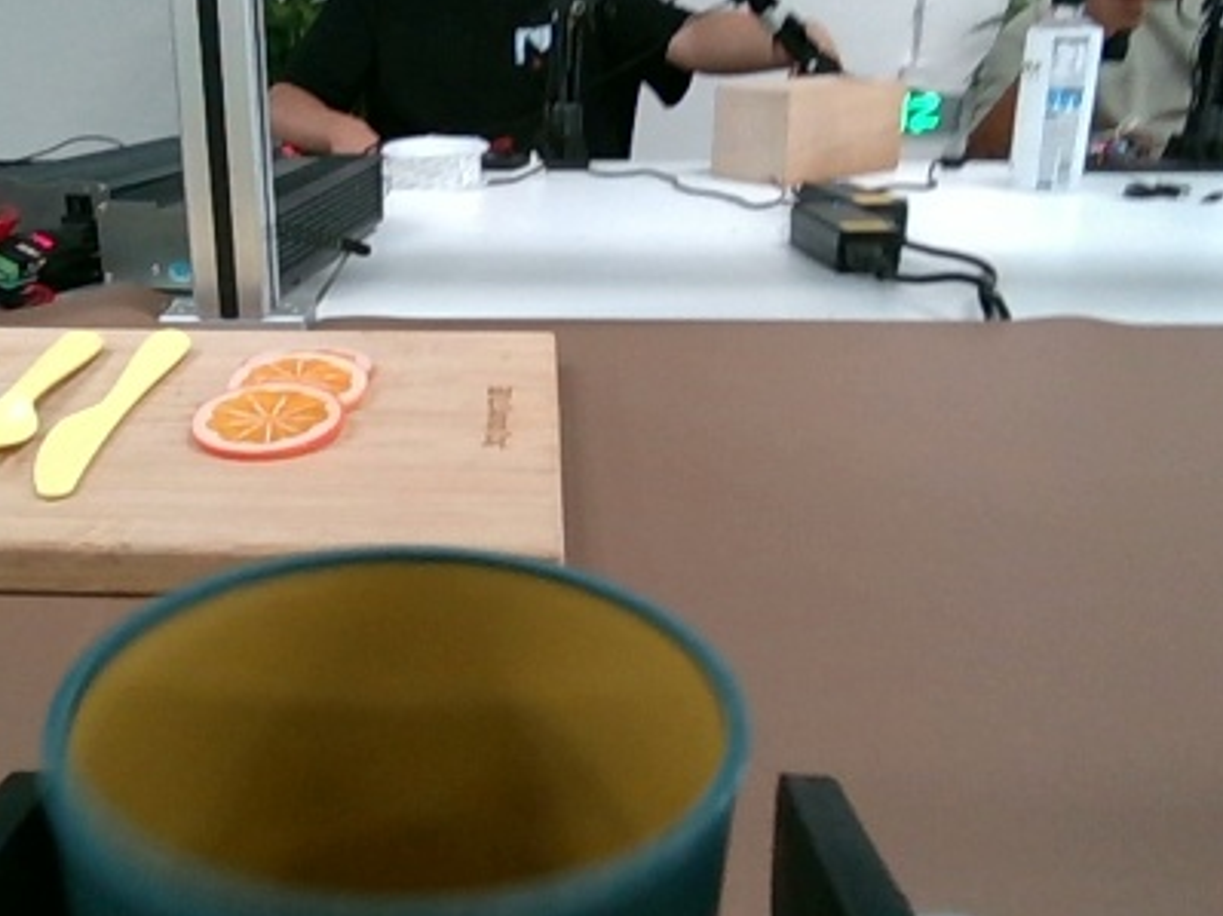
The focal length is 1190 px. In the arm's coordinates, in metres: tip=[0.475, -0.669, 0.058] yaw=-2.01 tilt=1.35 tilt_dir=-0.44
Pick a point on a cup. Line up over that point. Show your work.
Cup: at (396, 825)
Spot straight below the gripper: (423, 903)
Offset right in the picture ≈ -0.004 m
Offset up in the picture ≈ 0.007 m
Picture right, in the arm's axes = (cos(yaw), sin(yaw)) = (cos(-2.01), sin(-2.01)) = (-0.425, -0.905)
Picture up, in the arm's axes = (-sin(yaw), cos(yaw)) = (0.905, -0.425)
Move = offset right · picture right + offset up · picture up = -0.004 · (-0.425, -0.905) + 0.007 · (0.905, -0.425) = (0.008, 0.001) m
Target = tip + move = (0.475, -0.669) + (0.008, 0.001) = (0.483, -0.668) m
Length of the move = √(0.008² + 0.001²) = 0.008 m
Lined up before the move (within 0.02 m)? 0.008 < 0.02, so yes
